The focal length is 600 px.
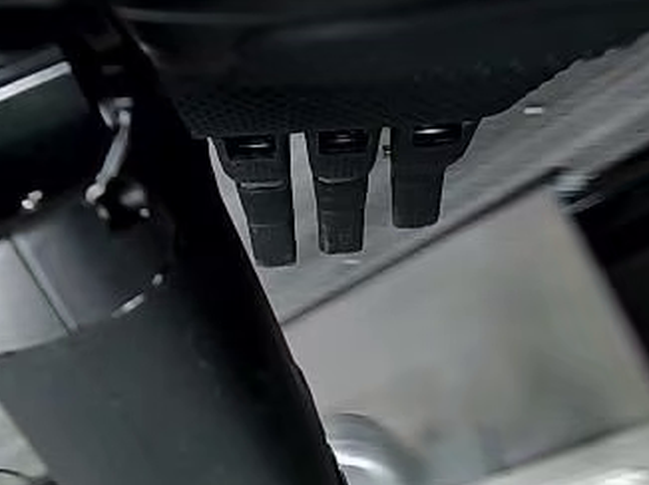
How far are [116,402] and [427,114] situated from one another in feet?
0.183

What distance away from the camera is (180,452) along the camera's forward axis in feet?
0.203

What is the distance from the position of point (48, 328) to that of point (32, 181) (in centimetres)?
1.3

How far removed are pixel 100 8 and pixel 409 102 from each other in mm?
44

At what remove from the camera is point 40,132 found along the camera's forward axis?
0.167 feet

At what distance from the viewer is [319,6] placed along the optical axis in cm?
5.0

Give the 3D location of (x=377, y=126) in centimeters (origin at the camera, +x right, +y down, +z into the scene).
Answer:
(0.7, -1.6, 9.1)

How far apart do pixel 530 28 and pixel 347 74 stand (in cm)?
1.6

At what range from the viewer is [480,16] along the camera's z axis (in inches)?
2.05

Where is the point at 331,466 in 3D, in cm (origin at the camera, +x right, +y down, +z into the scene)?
(0.1, 3.2, 8.3)

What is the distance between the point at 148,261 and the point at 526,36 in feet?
0.123

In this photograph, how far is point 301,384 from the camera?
0.261 ft

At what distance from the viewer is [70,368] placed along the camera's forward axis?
5.4 cm

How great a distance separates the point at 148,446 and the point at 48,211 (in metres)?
0.027

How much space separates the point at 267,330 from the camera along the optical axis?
0.071 metres

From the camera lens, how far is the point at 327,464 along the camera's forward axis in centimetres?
8.1

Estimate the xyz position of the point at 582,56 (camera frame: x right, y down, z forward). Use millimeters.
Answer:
(23, -16, 60)

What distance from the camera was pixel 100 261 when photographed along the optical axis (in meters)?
0.051
